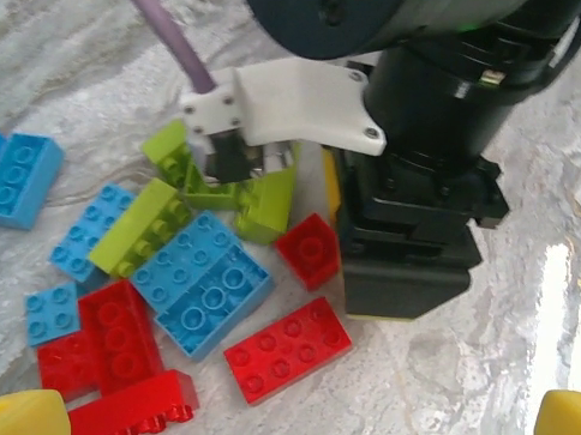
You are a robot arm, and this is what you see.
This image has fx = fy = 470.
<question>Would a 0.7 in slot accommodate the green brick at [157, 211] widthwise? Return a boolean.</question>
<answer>false</answer>
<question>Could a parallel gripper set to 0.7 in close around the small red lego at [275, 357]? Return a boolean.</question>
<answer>false</answer>
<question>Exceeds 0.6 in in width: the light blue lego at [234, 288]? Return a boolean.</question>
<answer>true</answer>
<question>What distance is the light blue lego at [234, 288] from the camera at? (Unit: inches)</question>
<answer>11 in.</answer>
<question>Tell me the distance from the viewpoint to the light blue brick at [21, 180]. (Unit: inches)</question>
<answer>12 in, roughly.</answer>
